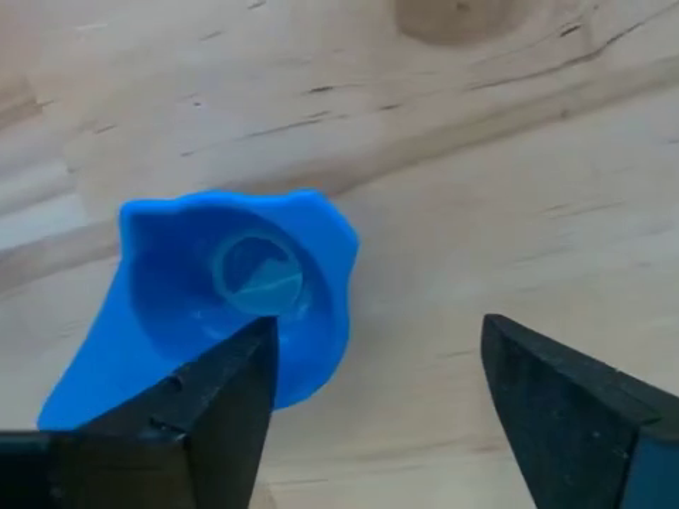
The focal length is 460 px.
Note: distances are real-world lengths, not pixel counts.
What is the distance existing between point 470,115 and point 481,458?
9.6 cm

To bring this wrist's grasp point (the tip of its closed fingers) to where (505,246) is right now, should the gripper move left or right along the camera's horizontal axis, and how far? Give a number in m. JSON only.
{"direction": "right", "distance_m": 0.029}

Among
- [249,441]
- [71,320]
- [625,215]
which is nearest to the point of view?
[249,441]

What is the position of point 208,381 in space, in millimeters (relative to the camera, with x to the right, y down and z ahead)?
(-20, 20, 72)

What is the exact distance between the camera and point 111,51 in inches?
4.34

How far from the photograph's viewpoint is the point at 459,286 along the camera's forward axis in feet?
0.38

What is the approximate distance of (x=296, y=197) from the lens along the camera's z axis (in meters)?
0.09

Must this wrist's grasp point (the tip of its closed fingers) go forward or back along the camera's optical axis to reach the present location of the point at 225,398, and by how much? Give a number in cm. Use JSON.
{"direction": "back", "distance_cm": 3.9}

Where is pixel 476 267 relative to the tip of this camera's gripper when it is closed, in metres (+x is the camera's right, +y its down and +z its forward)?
(0.023, -0.015, 0.004)

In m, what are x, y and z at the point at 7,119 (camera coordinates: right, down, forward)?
(-0.088, -0.036, 0.121)

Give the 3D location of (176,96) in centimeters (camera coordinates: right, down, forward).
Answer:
(-4.0, -3.8, 11.1)

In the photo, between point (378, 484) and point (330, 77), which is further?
point (378, 484)

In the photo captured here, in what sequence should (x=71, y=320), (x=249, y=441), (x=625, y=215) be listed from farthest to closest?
1. (x=71, y=320)
2. (x=625, y=215)
3. (x=249, y=441)

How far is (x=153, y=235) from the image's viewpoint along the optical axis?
103 millimetres

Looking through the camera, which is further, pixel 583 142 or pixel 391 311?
pixel 391 311

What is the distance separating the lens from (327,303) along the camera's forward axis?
0.10 meters

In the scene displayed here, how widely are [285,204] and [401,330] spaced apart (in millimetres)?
51

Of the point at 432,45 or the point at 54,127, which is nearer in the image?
the point at 432,45

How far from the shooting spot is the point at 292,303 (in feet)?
0.40

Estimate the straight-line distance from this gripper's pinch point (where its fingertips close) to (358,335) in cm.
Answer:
1.8

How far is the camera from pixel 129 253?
0.10 meters

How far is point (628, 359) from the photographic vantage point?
115 mm

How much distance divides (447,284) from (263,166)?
5.5cm

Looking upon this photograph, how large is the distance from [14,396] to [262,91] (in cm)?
13.5

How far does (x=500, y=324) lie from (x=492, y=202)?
0.03 metres

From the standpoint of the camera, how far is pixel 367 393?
131 millimetres

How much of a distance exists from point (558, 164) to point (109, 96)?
109mm
